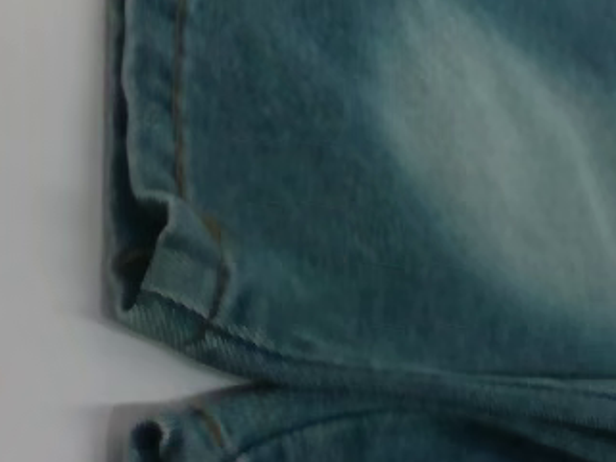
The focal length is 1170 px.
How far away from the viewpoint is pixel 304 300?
0.798ft

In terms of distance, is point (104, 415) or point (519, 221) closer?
point (104, 415)

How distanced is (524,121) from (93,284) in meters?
0.162

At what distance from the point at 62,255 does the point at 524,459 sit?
4.98 inches

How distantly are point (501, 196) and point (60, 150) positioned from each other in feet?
0.439

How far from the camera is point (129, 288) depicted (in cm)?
22.2

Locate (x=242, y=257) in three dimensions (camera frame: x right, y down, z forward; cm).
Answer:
(-1.3, 0.5, 23.5)

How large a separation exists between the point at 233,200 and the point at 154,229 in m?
0.021

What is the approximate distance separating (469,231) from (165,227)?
10.1 centimetres

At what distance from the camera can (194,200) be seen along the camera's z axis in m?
0.236

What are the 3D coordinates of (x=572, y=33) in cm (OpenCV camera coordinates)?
(8.5, -6.4, 37.5)

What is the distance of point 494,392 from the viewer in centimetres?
24.5

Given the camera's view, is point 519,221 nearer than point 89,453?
No

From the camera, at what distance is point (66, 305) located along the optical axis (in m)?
0.213

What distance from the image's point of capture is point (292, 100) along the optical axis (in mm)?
269

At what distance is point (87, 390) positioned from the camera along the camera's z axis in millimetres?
209

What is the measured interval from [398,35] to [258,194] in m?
0.081

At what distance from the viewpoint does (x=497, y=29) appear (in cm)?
34.5

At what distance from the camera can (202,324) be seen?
0.738 feet

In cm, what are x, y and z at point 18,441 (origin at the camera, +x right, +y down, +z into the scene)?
(-4.8, 3.5, 19.7)
